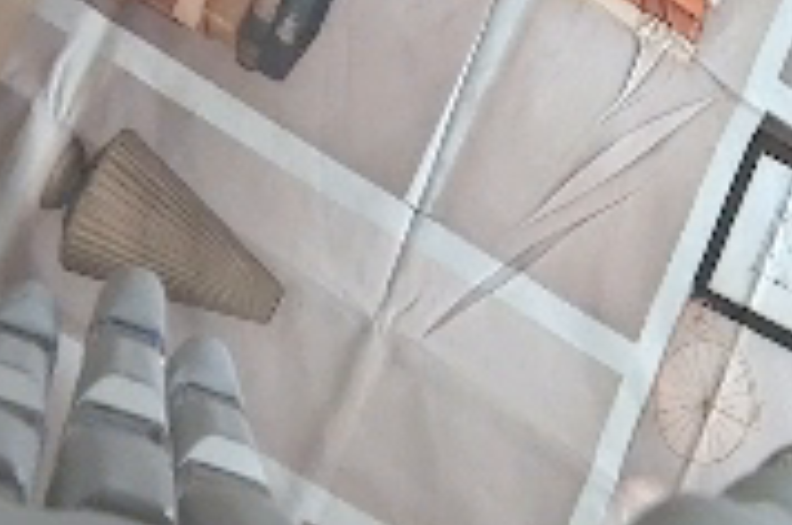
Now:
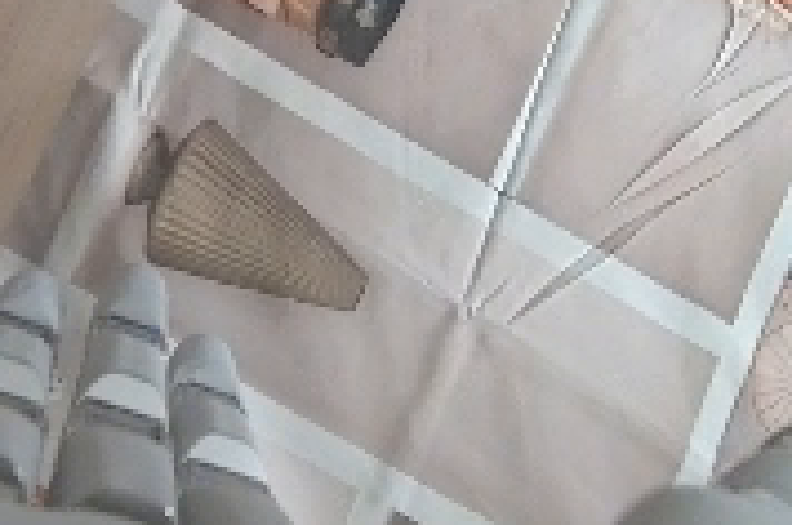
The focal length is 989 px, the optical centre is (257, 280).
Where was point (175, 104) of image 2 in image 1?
[94, 112]
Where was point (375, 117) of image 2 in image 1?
[293, 132]
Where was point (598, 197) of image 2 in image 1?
[510, 216]
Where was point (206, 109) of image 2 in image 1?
[125, 118]
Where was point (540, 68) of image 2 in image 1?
[455, 89]
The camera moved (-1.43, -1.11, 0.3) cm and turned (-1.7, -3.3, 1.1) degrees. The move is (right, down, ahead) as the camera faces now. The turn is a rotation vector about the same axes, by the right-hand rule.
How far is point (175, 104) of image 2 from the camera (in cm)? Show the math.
Same point in image 1: (94, 112)
Lens distortion: small, but non-square pixels can throw off triangulation
Depth by eye ≈ 52.0 cm
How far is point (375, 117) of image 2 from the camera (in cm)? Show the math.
Same point in image 1: (293, 132)
Lens distortion: small, but non-square pixels can throw off triangulation
Depth by eye ≈ 53.1 cm
